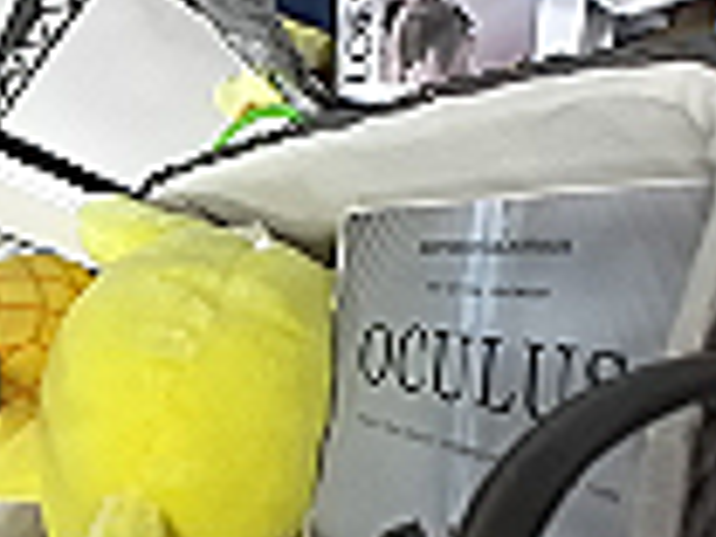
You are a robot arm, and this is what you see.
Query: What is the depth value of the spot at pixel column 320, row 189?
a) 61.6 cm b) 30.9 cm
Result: b
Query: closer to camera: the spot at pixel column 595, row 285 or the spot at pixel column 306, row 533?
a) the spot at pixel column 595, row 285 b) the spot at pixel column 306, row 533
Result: a
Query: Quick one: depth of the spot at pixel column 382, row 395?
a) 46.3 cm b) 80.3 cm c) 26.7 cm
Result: c
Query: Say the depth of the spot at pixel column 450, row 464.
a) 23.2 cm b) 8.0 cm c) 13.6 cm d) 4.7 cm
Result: a
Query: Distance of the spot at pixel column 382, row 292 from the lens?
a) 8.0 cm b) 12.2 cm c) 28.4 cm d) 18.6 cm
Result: c
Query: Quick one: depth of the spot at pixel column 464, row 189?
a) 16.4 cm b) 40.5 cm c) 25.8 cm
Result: c
